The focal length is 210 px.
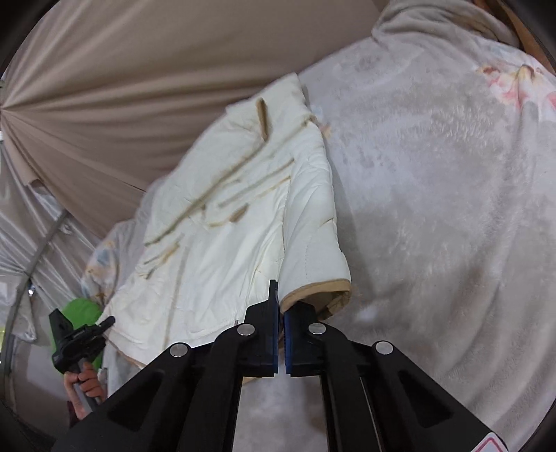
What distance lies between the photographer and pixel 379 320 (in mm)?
126

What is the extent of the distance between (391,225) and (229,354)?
15.1 centimetres

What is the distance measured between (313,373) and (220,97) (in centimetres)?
59.8

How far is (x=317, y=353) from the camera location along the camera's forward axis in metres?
0.07

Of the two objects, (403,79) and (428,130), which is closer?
(428,130)

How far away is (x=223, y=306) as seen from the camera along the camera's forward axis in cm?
20.6

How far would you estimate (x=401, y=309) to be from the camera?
4.75 inches

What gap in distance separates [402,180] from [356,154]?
0.247ft

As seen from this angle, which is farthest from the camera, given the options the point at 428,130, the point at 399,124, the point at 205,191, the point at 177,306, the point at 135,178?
the point at 135,178

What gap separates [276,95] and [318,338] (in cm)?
43.0

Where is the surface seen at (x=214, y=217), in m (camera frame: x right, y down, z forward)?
(-0.101, -0.024, 0.322)

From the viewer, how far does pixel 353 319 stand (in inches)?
5.49

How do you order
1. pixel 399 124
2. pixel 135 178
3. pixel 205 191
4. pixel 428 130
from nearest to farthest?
pixel 428 130 → pixel 399 124 → pixel 205 191 → pixel 135 178

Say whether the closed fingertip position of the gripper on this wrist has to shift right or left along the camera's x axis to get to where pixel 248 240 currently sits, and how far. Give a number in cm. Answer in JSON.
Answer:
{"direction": "left", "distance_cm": 3.5}

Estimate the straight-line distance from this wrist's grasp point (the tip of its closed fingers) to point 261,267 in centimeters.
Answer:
7.3

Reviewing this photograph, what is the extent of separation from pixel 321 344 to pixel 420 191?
155 mm

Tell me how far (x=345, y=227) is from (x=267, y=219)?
0.290 feet

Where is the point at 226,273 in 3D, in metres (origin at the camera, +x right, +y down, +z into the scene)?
(-0.059, 0.046, 0.232)

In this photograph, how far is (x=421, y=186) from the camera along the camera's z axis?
6.11 inches

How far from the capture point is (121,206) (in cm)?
74.6

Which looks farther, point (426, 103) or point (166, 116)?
point (166, 116)

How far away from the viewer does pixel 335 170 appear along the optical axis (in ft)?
0.78

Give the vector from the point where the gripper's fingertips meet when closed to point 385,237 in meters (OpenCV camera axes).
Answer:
(0.084, -0.033, 0.028)

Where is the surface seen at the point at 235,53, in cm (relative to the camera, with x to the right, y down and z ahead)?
(-10.3, -42.4, 36.8)

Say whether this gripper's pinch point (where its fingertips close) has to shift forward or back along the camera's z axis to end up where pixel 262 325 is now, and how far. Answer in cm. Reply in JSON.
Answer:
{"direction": "back", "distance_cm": 4.3}

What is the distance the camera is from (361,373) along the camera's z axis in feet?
0.21
